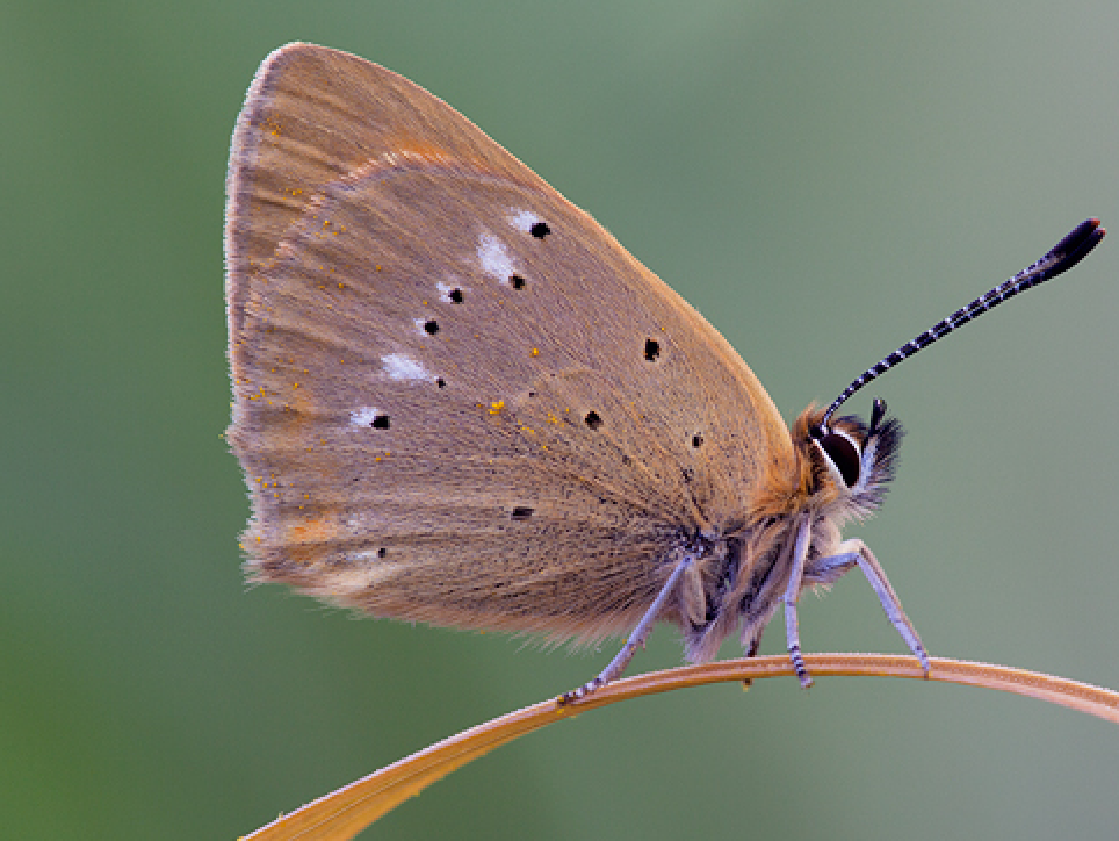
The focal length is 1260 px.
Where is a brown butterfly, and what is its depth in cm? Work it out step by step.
Location: (511, 393)
Endpoints: (233, 226), (922, 644)
Size in pixels = sqrt((922 - 233)^2 + (644 - 226)^2) = 806 px
Actual size: about 2.0 cm
Depth = focal length * actual size / size in pixels = 1260 * 2.0 / 806 = 3.1 cm
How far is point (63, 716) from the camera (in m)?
0.04
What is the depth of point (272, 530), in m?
0.03
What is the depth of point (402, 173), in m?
0.03
